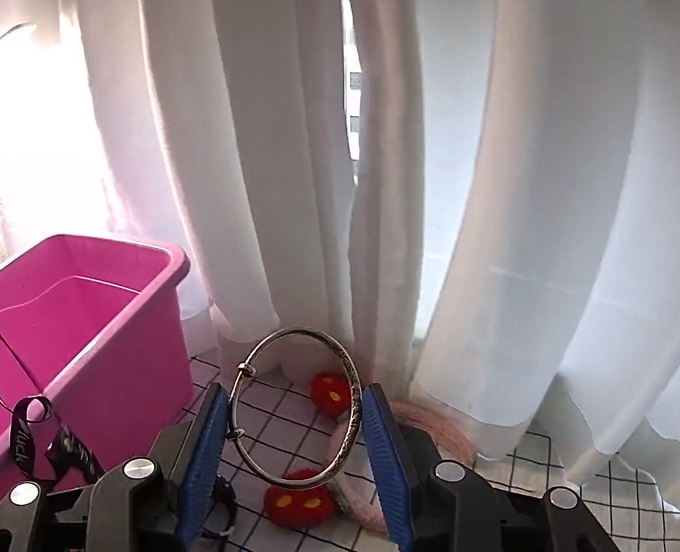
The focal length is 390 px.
Checking: how far is the point at (x=610, y=394) from my camera right now in centimeters? Tell me briefly.
29.5 centimeters or so.

Need depth of the point at (x=46, y=27) from the camera. (Unit: centimeters) Tell me briefly.
Around 29.5 centimeters.

is the point at (x=430, y=213) nearer to camera compared to the point at (x=313, y=255)
Return a boolean.
true

What's the depth of the point at (x=461, y=242) in this frame in centimeters? Tell me briefly.
27.6 centimeters, roughly.

